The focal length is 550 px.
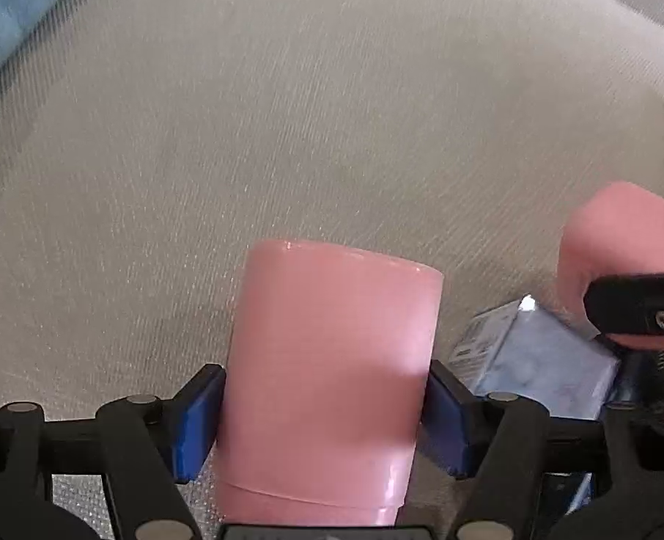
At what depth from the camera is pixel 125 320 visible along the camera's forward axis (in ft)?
0.56

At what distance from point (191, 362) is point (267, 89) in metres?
0.11

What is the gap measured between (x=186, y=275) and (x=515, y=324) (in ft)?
0.35

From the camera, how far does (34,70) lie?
0.619ft

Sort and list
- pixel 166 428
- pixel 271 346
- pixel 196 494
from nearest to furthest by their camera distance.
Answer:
pixel 166 428
pixel 271 346
pixel 196 494

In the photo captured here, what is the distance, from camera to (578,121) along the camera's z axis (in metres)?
0.24

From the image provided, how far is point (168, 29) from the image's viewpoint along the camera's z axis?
20.8 cm

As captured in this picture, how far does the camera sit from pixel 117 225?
17.9 cm

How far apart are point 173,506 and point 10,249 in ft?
0.47

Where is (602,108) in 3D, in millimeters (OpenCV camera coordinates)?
(143, -84, 250)

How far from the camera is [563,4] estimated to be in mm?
278

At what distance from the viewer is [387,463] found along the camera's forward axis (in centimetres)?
11.5

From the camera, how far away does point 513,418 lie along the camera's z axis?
0.09 metres

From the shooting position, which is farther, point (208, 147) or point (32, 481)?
point (208, 147)

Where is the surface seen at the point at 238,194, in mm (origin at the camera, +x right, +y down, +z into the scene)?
(-34, -27, 192)

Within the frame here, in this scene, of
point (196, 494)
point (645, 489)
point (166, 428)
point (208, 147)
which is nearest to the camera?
point (645, 489)

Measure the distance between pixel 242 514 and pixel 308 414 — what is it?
30 mm

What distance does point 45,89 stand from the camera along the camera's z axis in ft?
0.61

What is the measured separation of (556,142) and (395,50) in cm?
8.7

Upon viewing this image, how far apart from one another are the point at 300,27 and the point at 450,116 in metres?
0.08

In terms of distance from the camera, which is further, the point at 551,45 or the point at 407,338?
the point at 551,45

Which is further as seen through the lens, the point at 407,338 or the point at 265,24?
the point at 265,24

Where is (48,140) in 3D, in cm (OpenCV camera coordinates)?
(-10.9, -4.8, 18.2)
